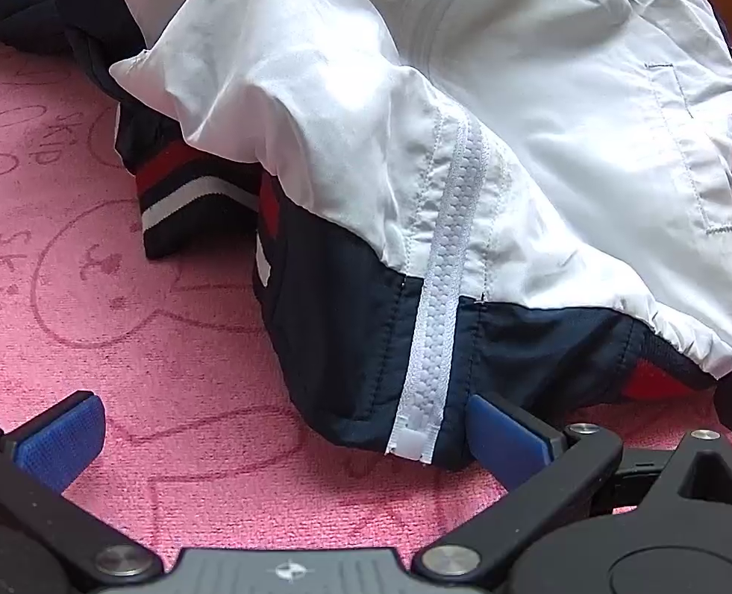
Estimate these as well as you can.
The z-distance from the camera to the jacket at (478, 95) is 26 cm.
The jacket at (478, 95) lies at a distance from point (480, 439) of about 18 cm.
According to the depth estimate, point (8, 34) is 30 cm from the camera.
